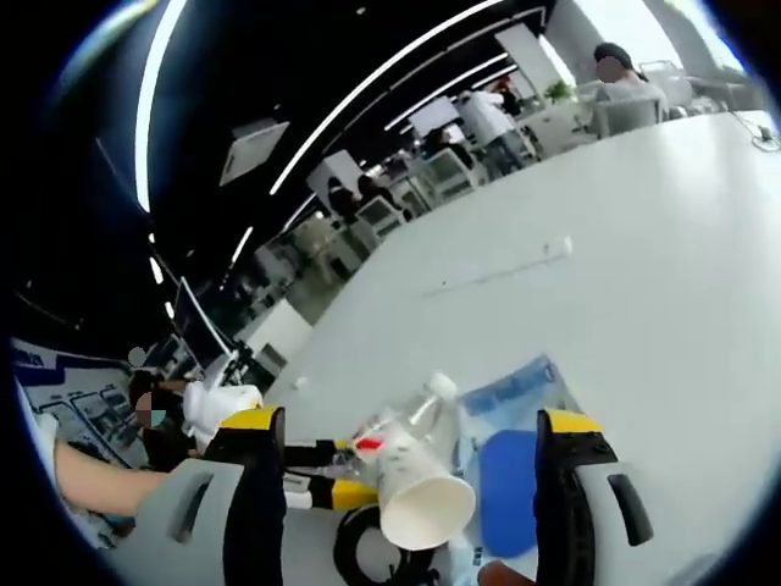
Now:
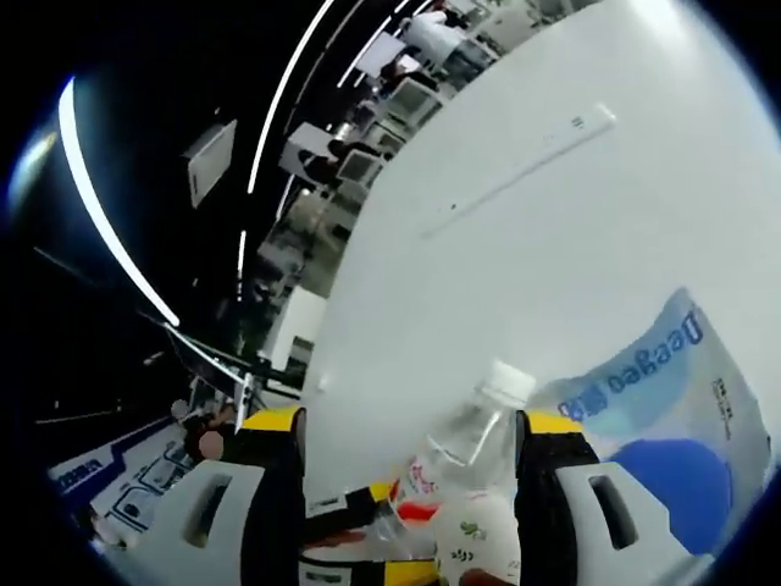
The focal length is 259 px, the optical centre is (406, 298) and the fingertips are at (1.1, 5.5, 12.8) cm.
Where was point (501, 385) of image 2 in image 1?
[438, 385]
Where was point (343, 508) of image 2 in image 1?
[312, 446]
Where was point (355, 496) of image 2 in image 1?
[322, 443]
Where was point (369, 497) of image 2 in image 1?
[332, 446]
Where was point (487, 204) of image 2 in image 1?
[466, 288]
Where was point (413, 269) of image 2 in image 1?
[401, 318]
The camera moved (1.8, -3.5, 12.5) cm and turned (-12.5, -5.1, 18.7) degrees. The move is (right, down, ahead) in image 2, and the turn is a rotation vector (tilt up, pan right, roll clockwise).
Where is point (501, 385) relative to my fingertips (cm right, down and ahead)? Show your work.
In image 1: (438, 385)
Lens distortion: small
With the camera's turn undone = (438, 385) rotated by (12.5, 5.1, -18.7) degrees = (476, 310)
Shift in y = 310 - 385 = -75 px
Pixels from centre = 310 - 298 = 12 px
Depth = (focal length * move down - pixels from centre * move ahead) / shift = (259 * (-3.5) - 12 * 12.5) / (-75) = (-906.5 - 150) / (-75) = -1056.5 / (-75) = 14.1 cm
Right of the camera: about 5.7 cm
Down from the camera: about 5.2 cm
From the fingertips = (right, down, depth) - fingertips = (5.7, 5.2, 14.1) - (1.1, 5.5, 12.8) = (4.6, -0.3, 1.3) cm
Between the fingers? maybe
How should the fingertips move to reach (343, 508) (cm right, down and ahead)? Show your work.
In image 1: (312, 446)
Lens distortion: too large to triangulate
Depth: about 15.4 cm
Right of the camera: about -5.1 cm
Down from the camera: about 17.1 cm
From the fingertips = (right, down, depth) - fingertips = (-5.1, 17.1, 15.4) - (1.1, 5.5, 12.8) = (-6.2, 11.6, 2.6) cm
Between the fingers? no
